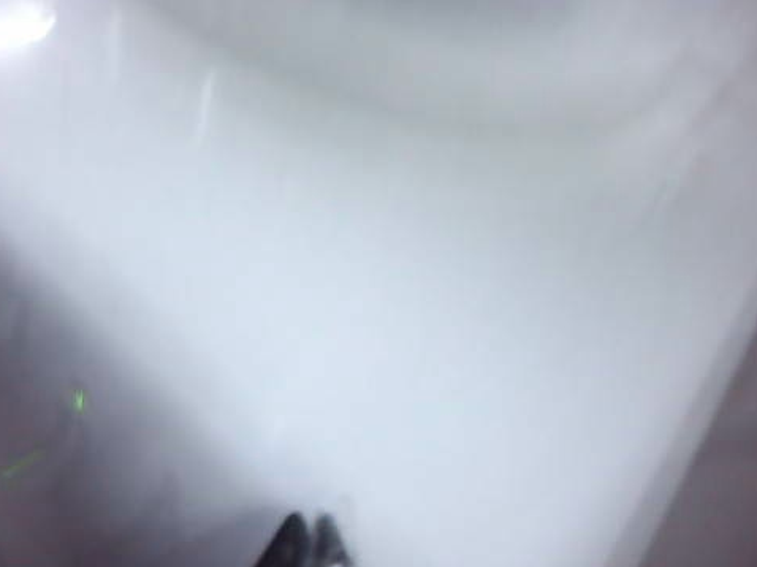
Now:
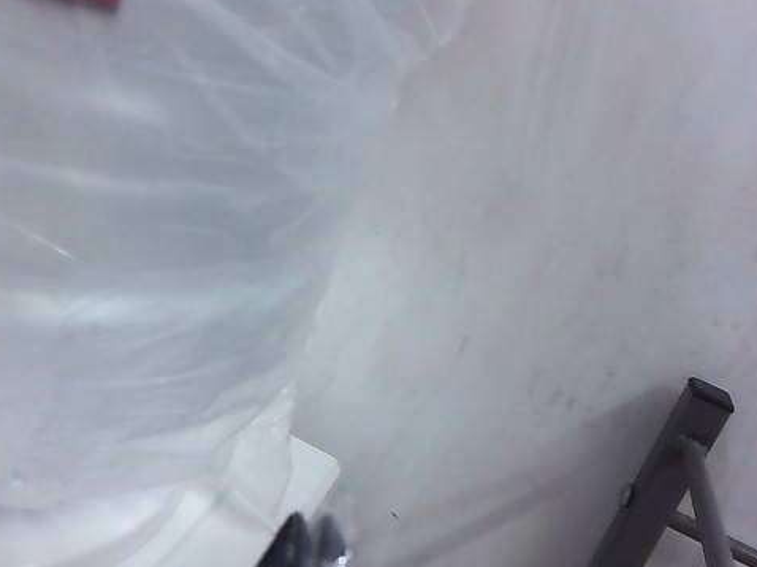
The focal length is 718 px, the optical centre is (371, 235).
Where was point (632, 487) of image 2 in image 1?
out of view
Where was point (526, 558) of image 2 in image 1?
out of view
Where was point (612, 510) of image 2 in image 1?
out of view
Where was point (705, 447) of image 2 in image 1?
out of view
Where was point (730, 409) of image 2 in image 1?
out of view
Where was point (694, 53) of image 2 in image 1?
out of view
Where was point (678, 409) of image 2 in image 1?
out of view
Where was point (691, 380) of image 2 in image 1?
out of view
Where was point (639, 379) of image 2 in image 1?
out of view
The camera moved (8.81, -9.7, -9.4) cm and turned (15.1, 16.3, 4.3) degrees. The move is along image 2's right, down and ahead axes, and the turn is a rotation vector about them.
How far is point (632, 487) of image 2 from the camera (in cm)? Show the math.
Same point in image 1: out of view, so can't triangulate
Depth by eye ≈ 38.0 cm
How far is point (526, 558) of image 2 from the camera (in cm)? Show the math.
Same point in image 1: out of view, so can't triangulate
Depth by eye ≈ 41.8 cm
